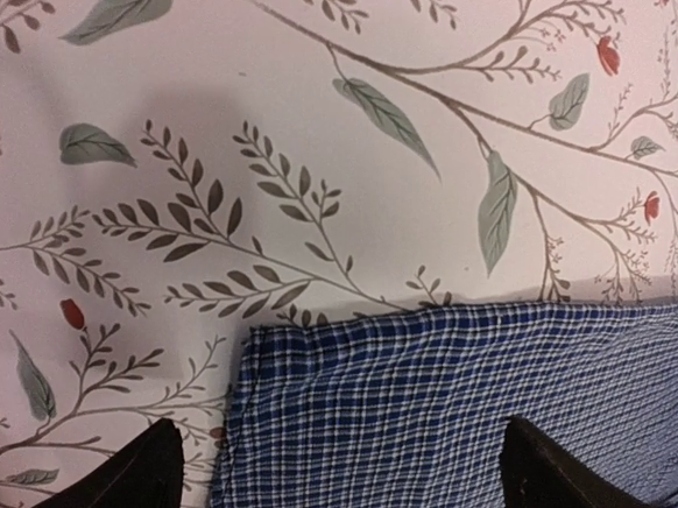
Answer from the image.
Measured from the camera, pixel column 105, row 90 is 8.6 cm away.
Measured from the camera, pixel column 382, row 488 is 13.9 cm away.
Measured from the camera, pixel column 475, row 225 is 12.2 cm away.
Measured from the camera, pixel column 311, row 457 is 12.4 cm away.
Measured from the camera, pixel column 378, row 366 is 11.8 cm away.
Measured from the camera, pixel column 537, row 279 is 13.5 cm away.
